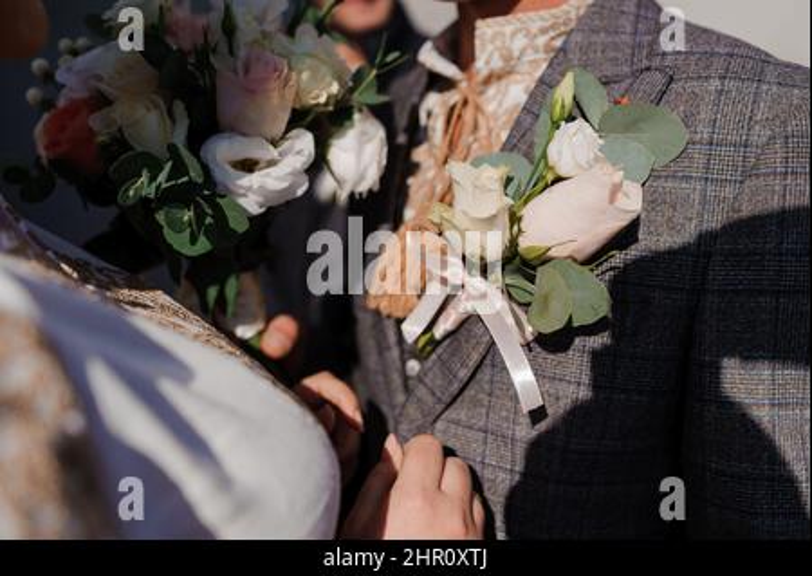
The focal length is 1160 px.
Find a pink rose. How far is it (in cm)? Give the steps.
Location: (581, 213)
Edges: (520, 242), (639, 186)
Apparent span = √((639 − 520)² + (242 − 186)²) = 132 px
Actual span ≈ 5.7 cm
Distance from the camera = focal length × actual span ÷ apparent span = 1160 × 5.7 ÷ 132 = 50.1 cm
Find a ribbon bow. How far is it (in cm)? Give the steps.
Location: (489, 315)
Edges: (426, 271), (544, 403)
Apparent span = √((544 − 426)² + (403 − 271)²) = 177 px
Actual span ≈ 8.1 cm
Distance from the camera = focal length × actual span ÷ apparent span = 1160 × 8.1 ÷ 177 = 53.1 cm
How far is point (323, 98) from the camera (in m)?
0.553
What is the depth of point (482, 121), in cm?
61.8
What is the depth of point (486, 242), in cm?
51.4
